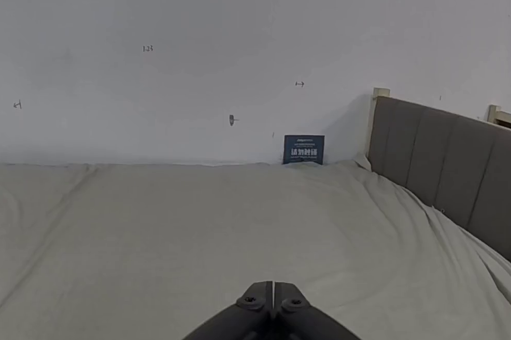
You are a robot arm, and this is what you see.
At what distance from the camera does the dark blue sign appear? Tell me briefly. The dark blue sign sits about 1.26 m away.
